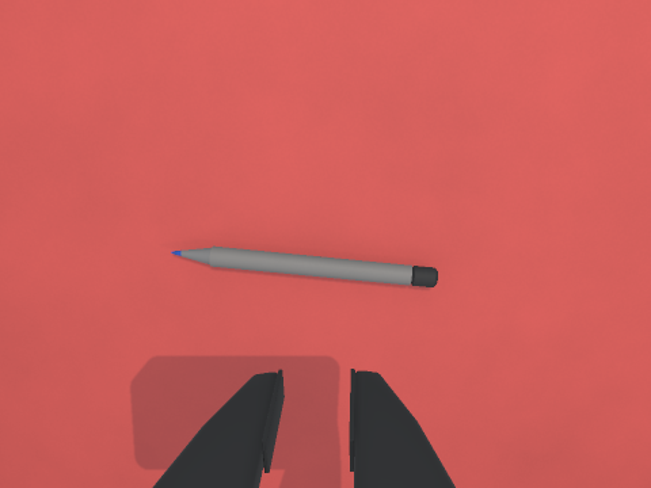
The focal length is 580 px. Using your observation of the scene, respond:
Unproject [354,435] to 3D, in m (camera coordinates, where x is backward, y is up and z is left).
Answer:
(-0.104, -0.035, -0.005)

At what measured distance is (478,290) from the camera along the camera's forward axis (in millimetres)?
203

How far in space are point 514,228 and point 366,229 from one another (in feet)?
0.167

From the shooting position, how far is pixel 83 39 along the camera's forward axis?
0.182 metres

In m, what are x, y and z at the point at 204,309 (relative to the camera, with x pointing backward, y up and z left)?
(-0.212, -0.024, 0.044)

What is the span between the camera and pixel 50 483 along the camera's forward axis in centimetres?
24.2

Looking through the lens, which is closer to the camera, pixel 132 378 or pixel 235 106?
pixel 235 106

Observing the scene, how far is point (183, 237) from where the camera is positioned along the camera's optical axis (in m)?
0.203

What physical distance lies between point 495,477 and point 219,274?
13.8 cm

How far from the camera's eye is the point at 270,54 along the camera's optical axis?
0.180m

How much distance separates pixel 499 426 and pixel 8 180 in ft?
0.649

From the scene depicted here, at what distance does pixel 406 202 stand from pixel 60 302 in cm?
12.9

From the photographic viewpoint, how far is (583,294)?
0.661ft

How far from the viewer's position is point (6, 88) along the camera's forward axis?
0.189 meters

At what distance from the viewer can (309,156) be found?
19.0 cm

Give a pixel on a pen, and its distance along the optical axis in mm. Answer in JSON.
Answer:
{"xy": [313, 266], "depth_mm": 196}

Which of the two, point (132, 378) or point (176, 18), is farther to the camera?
point (132, 378)
